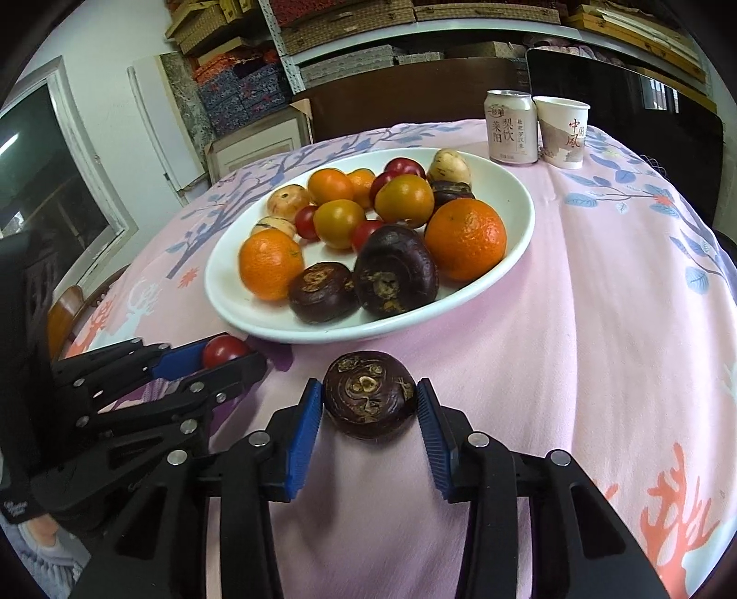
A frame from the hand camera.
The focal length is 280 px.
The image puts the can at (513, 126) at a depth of 23 centimetres.
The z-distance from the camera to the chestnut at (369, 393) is 11 centimetres.
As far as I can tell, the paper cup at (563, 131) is 21 centimetres from the camera.
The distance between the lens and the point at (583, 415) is 10 centimetres.
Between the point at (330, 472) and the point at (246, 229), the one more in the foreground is the point at (330, 472).
